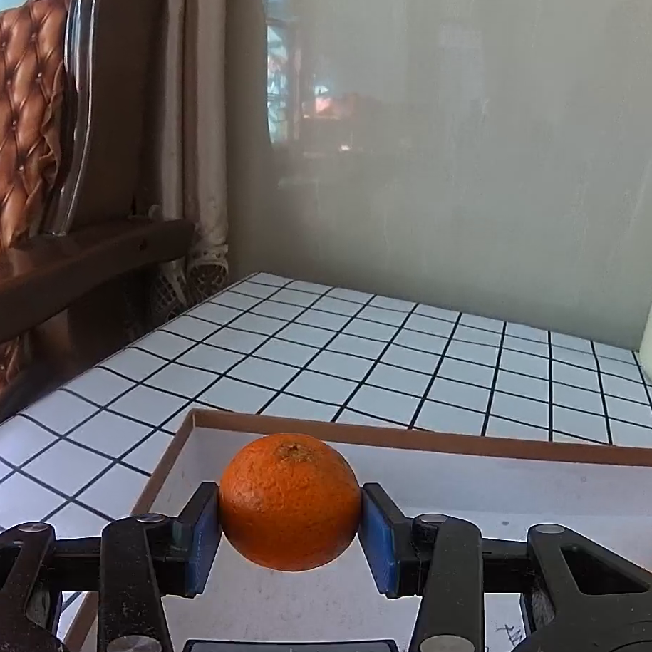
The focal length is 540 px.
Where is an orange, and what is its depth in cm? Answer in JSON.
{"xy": [289, 493], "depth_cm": 12.7}
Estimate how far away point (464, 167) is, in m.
0.52
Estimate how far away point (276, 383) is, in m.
0.39
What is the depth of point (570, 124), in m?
0.45
